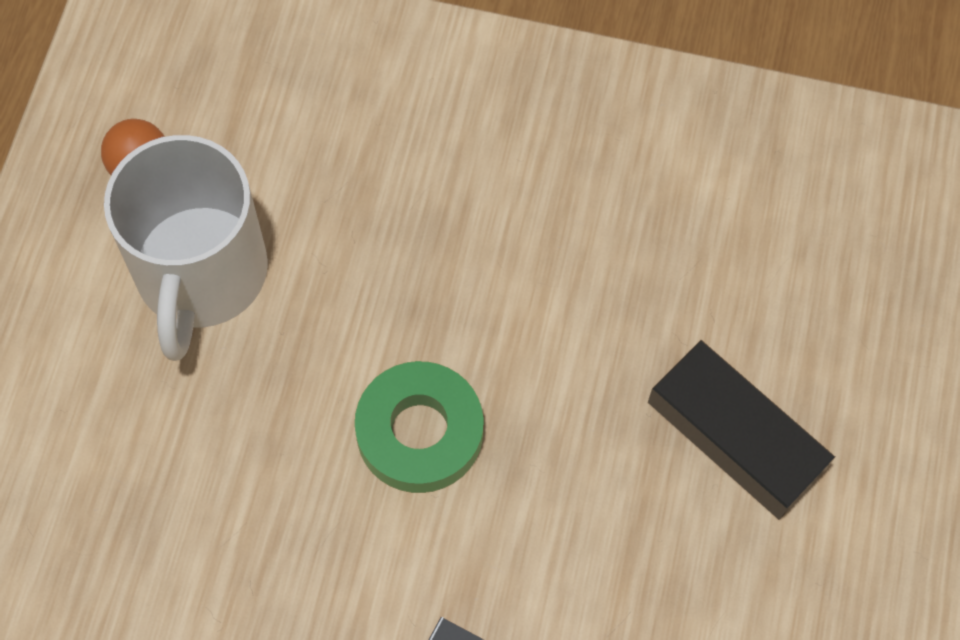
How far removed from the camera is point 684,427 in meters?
0.919

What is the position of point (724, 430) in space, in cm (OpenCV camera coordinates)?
(13.5, 6.1, 90.4)

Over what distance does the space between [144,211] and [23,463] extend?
0.159 m

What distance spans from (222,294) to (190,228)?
7.1 centimetres

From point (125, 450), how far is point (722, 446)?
334 mm

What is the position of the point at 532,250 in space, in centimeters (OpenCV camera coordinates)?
(3.1, -4.1, 97.3)

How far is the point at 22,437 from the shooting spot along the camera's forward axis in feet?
3.034

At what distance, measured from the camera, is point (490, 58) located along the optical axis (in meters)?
1.022

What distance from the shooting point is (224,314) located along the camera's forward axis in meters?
0.943

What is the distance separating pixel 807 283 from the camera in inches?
38.05

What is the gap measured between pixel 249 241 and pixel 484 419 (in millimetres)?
167

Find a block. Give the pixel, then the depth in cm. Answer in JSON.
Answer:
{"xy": [740, 429], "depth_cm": 90.4}

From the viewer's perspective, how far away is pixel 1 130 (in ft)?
6.544

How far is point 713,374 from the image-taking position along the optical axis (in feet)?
3.005

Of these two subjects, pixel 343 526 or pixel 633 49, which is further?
pixel 633 49

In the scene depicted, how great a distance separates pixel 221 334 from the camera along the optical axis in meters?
0.950
